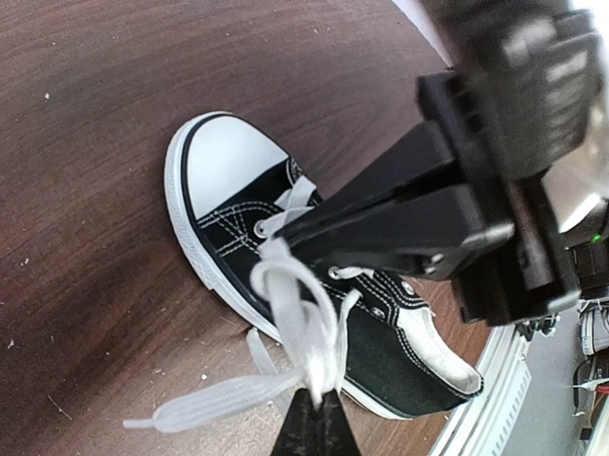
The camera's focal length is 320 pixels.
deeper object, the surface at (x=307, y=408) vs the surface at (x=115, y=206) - the surface at (x=115, y=206)
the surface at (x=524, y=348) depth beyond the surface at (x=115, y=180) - 18 cm
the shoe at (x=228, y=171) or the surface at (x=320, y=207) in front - the surface at (x=320, y=207)
